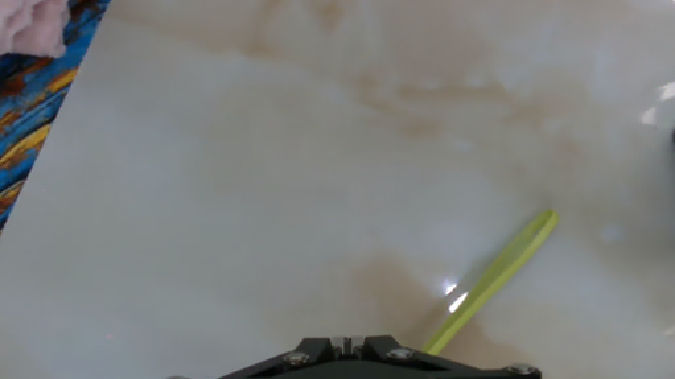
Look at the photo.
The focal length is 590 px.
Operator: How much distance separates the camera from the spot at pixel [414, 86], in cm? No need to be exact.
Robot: 32
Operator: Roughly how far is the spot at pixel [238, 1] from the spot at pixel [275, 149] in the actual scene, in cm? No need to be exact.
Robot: 8
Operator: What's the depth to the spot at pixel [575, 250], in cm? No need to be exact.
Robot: 33
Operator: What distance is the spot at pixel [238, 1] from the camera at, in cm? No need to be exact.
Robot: 30
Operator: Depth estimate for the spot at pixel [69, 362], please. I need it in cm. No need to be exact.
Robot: 31
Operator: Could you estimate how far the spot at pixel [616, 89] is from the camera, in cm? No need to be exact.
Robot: 32
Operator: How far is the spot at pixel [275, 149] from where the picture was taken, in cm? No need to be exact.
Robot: 31
